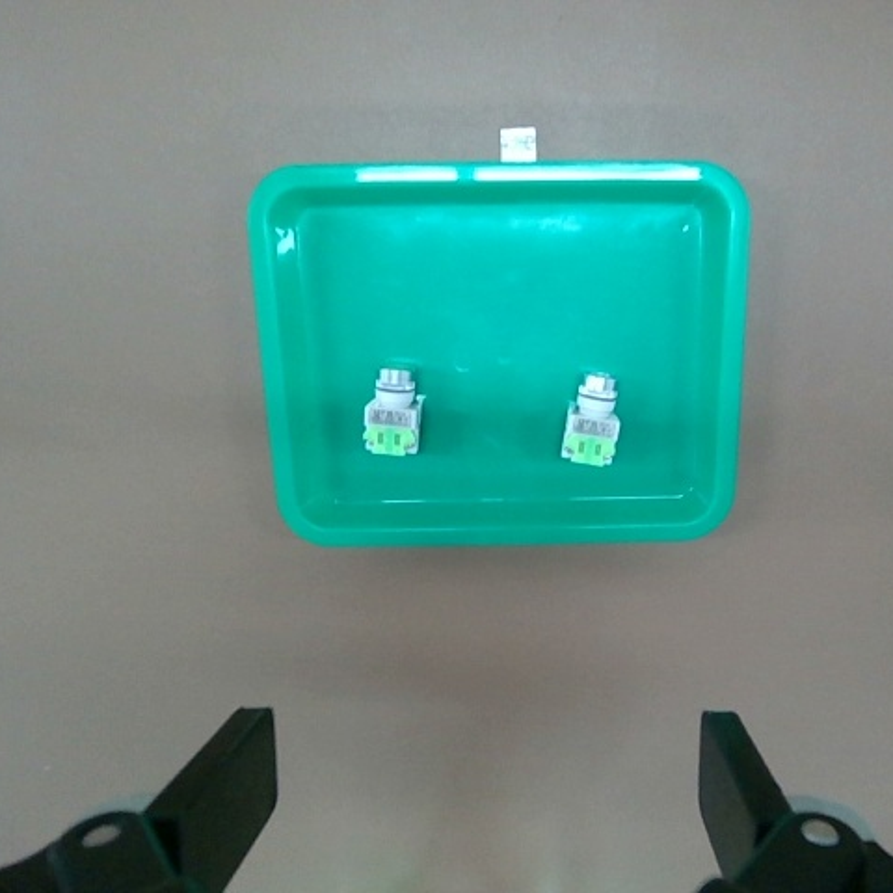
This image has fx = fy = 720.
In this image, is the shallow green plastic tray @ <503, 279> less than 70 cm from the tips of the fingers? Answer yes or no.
Yes
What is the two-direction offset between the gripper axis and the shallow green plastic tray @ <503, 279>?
Left by 1.4 cm / up by 15.5 cm
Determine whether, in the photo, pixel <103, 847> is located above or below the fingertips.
Below
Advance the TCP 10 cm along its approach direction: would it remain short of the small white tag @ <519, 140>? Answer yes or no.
Yes
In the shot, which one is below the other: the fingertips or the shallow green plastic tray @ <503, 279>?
The fingertips
